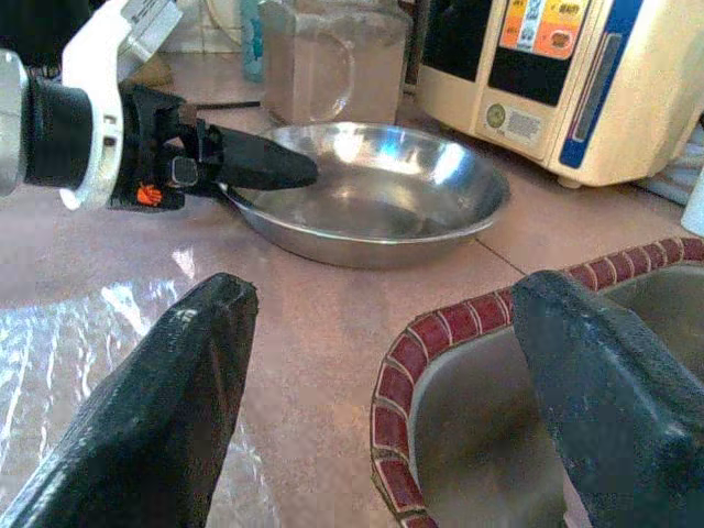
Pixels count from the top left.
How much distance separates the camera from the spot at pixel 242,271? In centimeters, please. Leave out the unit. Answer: 23.0
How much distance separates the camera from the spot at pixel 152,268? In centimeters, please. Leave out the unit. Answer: 22.4
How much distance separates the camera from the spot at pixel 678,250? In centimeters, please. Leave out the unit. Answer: 29.7
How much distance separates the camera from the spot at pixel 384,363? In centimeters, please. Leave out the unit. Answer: 18.4
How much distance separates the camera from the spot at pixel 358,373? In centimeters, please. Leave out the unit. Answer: 17.9
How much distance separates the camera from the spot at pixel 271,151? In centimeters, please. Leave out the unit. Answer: 25.2
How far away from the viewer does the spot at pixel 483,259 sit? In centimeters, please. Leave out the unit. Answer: 26.0
